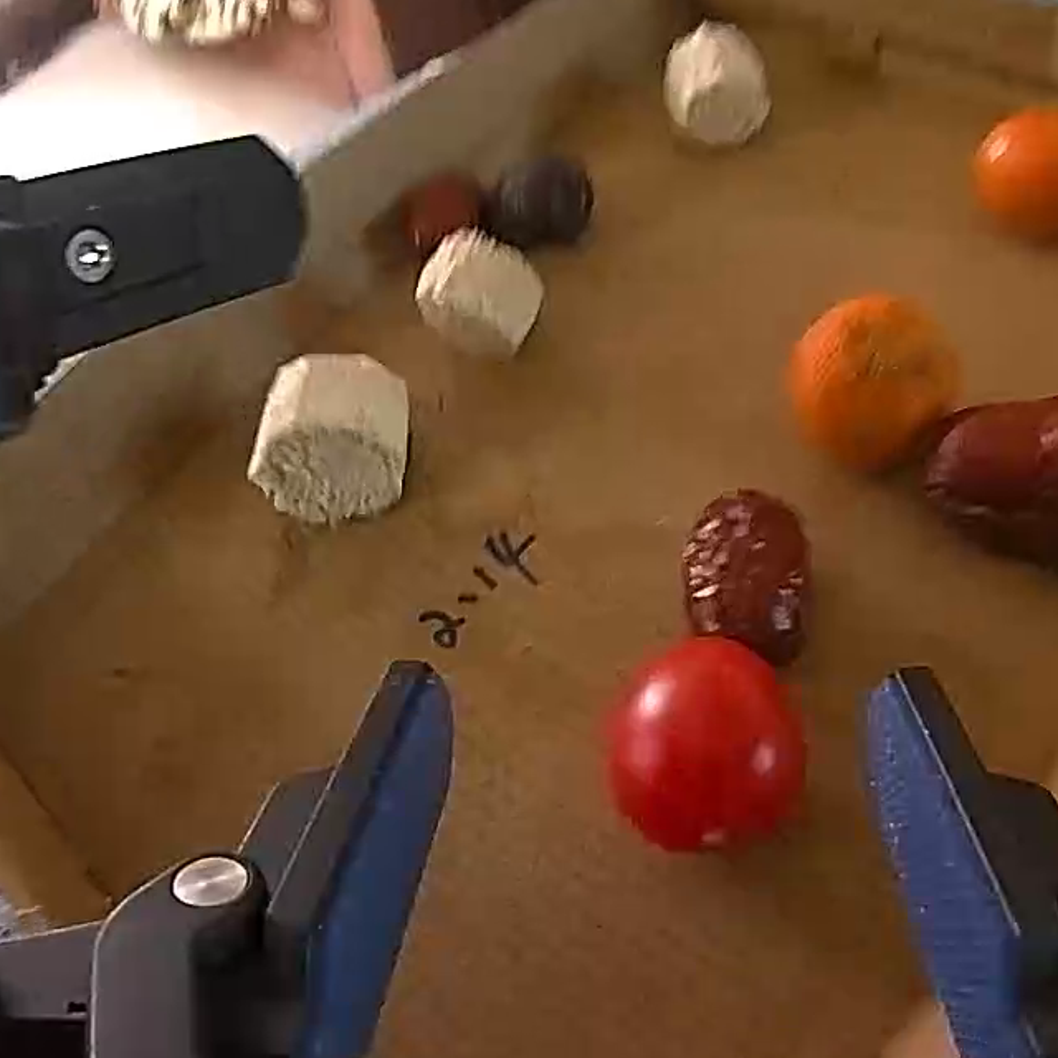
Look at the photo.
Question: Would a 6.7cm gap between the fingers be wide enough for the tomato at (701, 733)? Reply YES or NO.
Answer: YES.

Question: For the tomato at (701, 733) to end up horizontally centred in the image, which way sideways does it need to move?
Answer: left

